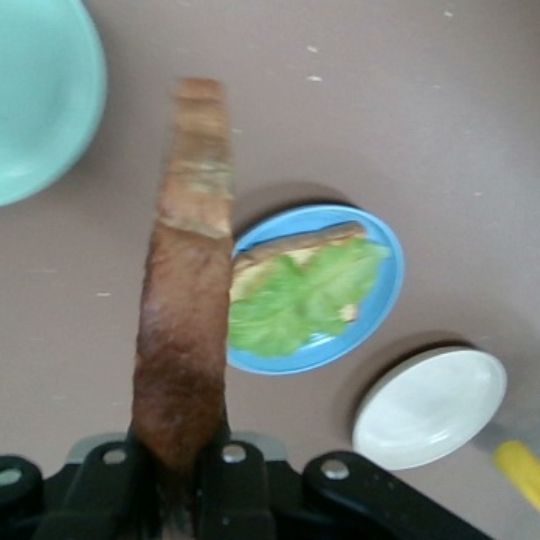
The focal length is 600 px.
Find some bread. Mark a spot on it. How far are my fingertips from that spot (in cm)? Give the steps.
Where the fingertips would meet: pixel (184, 407), depth: about 16.4 cm
Bread: pixel (177, 410), depth: about 11.9 cm
Forward = object depth - fingertip depth = 11.9 - 16.4 = -4.5 cm
Right of the fingertips: about 0.2 cm
Down from the fingertips: about -1.7 cm
Straight-line distance = sqrt(forward^2 + right^2 + down^2) = sqrt((-4.5)^2 + 0.2^2 + (-1.7)^2) = 4.8 cm
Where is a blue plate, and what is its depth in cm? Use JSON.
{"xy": [326, 348], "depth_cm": 62.6}
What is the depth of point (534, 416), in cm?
83.1
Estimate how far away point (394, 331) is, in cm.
66.6
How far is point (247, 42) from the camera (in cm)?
46.1
